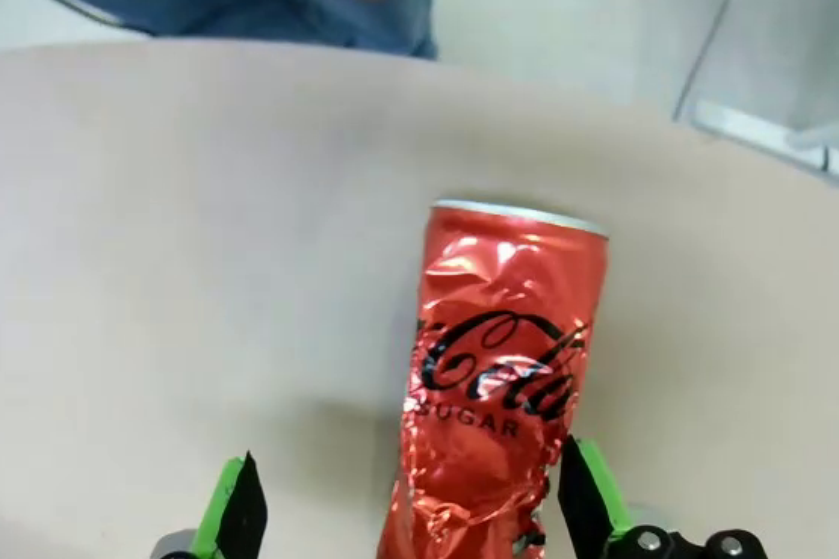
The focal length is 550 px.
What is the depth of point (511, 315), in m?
0.128
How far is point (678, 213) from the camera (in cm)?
16.4
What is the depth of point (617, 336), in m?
0.173
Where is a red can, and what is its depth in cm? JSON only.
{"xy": [510, 286], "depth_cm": 12.7}
